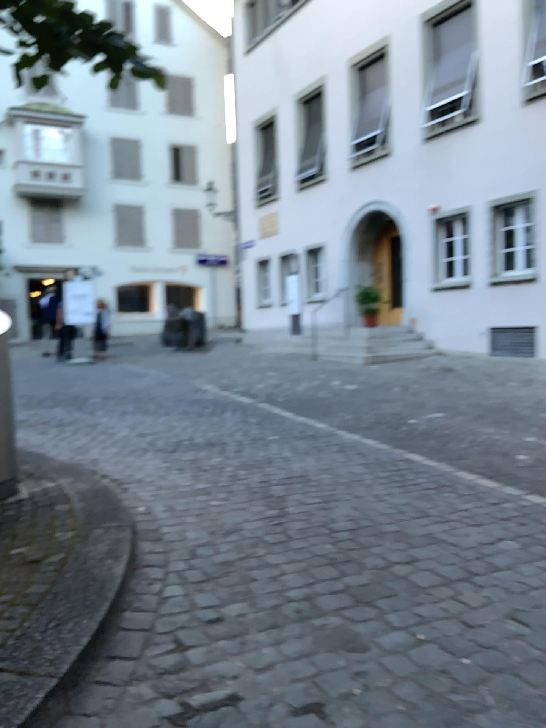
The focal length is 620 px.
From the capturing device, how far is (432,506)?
409 cm

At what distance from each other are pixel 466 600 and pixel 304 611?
745mm

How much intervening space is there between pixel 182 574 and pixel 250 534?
0.65m

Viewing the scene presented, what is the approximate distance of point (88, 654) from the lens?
2.13m

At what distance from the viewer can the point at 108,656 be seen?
215cm

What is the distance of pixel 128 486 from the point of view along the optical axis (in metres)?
4.10

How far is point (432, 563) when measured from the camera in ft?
10.3

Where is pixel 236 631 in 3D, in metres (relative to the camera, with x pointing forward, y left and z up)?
(2.40, 0.14, -1.07)

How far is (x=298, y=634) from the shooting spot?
2402 millimetres

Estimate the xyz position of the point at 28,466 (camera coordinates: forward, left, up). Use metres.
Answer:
(4.25, 1.67, -0.76)

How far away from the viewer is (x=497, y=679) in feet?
7.09

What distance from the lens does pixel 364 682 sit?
2.10 m

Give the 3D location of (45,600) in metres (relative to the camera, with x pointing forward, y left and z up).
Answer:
(2.38, 0.87, -0.94)

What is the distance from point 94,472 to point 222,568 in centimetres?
166

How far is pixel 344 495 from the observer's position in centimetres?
428
